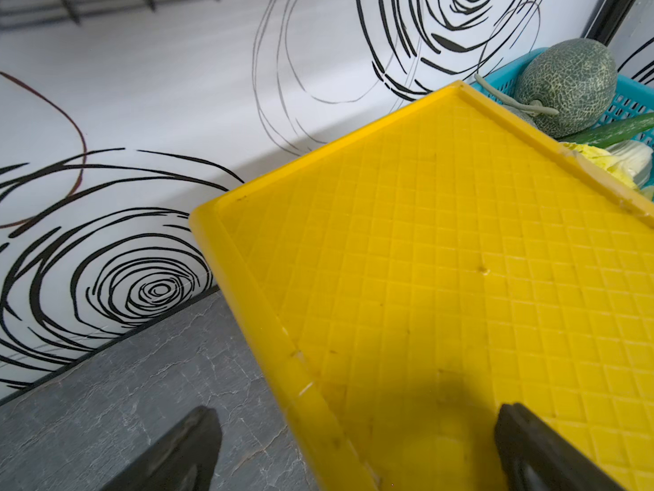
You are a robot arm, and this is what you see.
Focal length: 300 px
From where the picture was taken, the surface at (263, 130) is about 31.3 centimeters away.
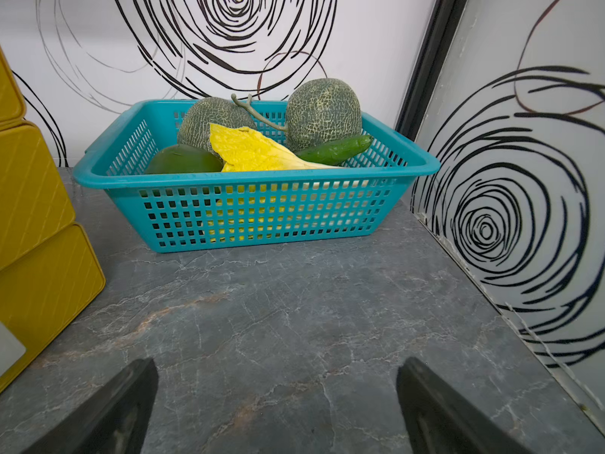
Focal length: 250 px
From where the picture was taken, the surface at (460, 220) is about 40.0 centimeters away.
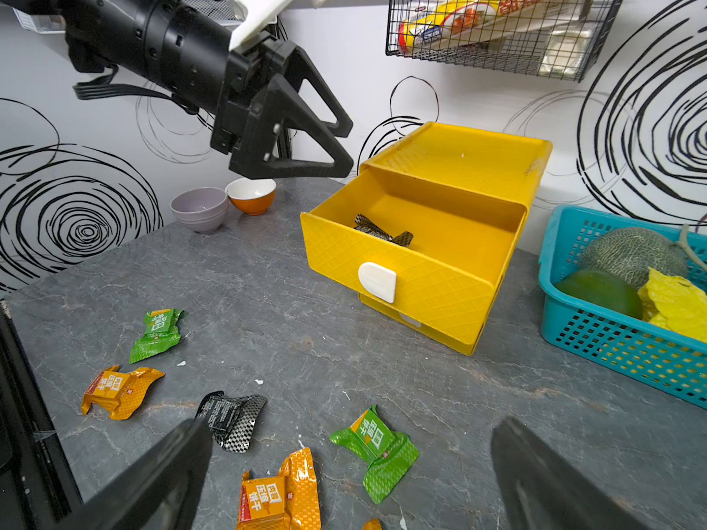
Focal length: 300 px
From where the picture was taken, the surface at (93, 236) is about 63.9 centimeters away.
